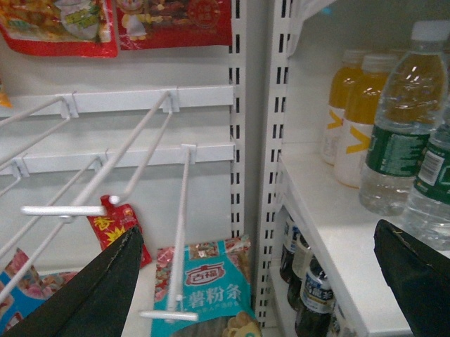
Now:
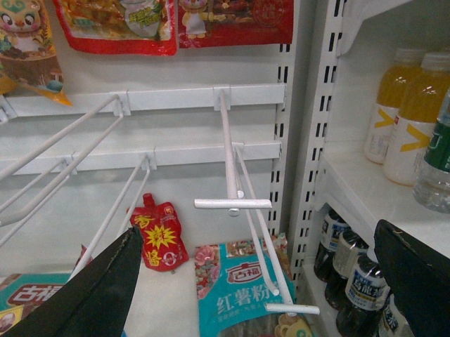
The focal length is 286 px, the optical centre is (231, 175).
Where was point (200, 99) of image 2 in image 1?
[148, 101]
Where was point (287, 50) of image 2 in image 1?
[237, 51]
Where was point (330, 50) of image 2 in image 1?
[280, 51]
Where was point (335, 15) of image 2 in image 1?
[283, 16]
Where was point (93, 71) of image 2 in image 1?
[38, 73]
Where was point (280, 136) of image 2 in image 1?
[237, 137]
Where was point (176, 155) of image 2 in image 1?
[129, 157]
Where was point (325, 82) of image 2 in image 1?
[278, 83]
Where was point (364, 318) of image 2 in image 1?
[318, 321]
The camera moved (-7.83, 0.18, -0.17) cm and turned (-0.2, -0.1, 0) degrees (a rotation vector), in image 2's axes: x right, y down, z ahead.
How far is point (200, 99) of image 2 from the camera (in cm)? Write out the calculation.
In image 1: (148, 101)
Lens distortion: small
Corrected for the turn = (148, 101) rotated by (0.2, 0.1, 0) degrees = (148, 100)
Parallax in x = 148 - 200 = -52 px
Pixels from centre = 148 - 231 = -83 px
Depth = (focal length · move right - pixels from centre · move ahead) / parallax = (286 · (-7.83) - (-83) · (-0.17)) / (-52) = (-2239.38 - 14.11) / (-52) = -2253.49 / (-52) = 43.3 cm
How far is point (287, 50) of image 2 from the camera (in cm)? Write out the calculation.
In image 1: (237, 51)
Lens distortion: small
Corrected for the turn = (237, 51) rotated by (0.2, 0.1, 0) degrees = (238, 50)
Parallax in x = 238 - 287 = -49 px
Pixels from centre = 238 - 231 = 7 px
Depth = (focal length · move right - pixels from centre · move ahead) / parallax = (286 · (-7.83) - 7 · (-0.17)) / (-49) = (-2239.38 - (-1.19)) / (-49) = -2238.19 / (-49) = 45.7 cm
